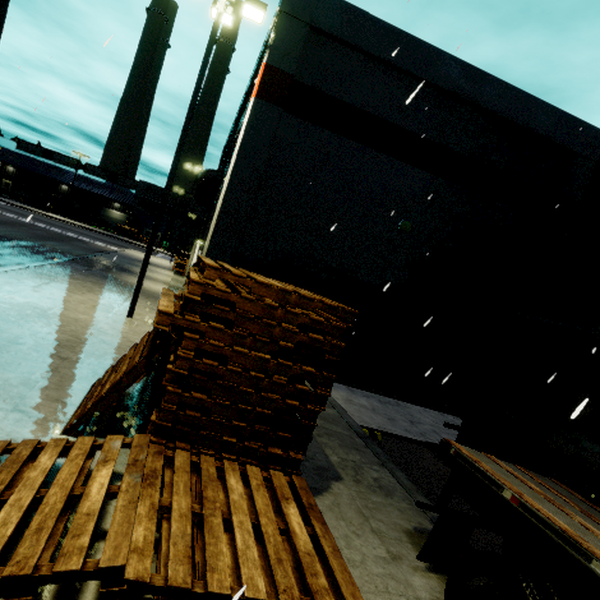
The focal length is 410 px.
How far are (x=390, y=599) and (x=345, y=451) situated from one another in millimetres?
3605

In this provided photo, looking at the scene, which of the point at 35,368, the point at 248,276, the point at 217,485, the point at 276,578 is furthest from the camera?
the point at 35,368

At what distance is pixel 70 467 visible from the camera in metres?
3.68

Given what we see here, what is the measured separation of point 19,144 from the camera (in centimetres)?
7081

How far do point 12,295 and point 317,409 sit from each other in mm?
9458

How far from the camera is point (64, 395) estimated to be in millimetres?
5940

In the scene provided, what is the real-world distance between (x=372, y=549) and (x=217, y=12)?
13520 millimetres

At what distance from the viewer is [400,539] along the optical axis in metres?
5.53

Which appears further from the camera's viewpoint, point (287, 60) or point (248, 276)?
point (287, 60)

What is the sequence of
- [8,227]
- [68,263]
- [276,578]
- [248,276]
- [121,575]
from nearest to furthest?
[121,575] → [276,578] → [248,276] → [68,263] → [8,227]

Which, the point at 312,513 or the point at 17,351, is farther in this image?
the point at 17,351

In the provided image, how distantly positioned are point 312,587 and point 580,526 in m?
2.98

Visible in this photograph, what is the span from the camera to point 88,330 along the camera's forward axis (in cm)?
958

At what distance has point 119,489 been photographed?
3481 mm

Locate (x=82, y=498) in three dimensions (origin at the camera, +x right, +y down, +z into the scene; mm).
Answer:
(-1861, 1696, 3257)

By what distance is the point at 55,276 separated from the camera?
47.7ft

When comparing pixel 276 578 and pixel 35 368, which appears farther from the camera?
pixel 35 368

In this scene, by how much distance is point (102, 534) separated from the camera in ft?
11.9

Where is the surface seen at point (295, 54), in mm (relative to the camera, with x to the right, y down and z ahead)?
(-199, -7219, 12308)

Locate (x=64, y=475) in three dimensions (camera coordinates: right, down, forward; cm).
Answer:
(-220, 164, 355)

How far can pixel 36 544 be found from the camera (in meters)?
2.71

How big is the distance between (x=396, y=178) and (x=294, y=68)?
4.66 meters

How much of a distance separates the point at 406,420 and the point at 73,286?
12.0 meters
